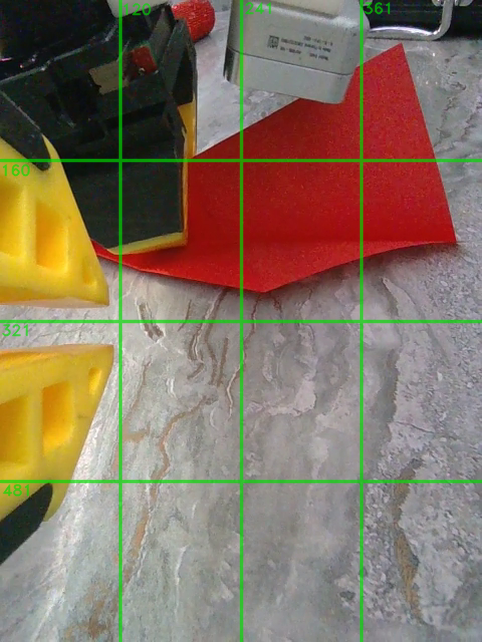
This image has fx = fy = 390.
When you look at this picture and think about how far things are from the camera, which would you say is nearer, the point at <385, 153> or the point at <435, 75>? the point at <385, 153>
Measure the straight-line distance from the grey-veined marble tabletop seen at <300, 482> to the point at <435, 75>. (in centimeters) 35.6 centimetres
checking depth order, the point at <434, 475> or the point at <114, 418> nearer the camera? the point at <434, 475>
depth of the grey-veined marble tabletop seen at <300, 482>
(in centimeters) 11.7 centimetres
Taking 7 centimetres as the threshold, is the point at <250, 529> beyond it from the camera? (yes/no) yes
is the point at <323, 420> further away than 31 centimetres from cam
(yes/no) no
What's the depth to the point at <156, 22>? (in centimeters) 12.9 centimetres
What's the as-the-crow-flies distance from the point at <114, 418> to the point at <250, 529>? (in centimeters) 6.0 centimetres
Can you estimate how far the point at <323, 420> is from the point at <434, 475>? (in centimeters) 3.5 centimetres
